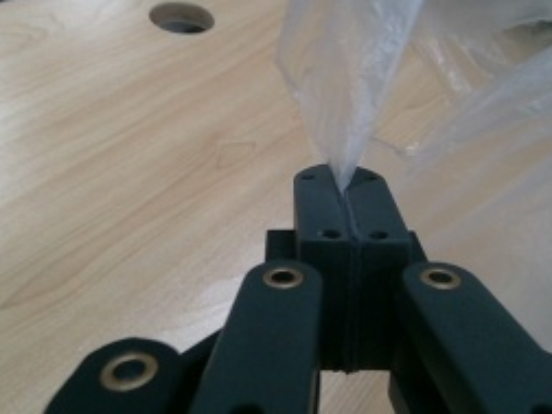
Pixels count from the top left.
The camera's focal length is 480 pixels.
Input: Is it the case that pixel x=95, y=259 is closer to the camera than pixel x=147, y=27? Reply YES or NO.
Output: YES
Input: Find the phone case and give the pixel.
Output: not in this picture
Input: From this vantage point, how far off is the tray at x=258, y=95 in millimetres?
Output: no tray in this image
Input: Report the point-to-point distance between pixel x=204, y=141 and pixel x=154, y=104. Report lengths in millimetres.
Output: 44 mm
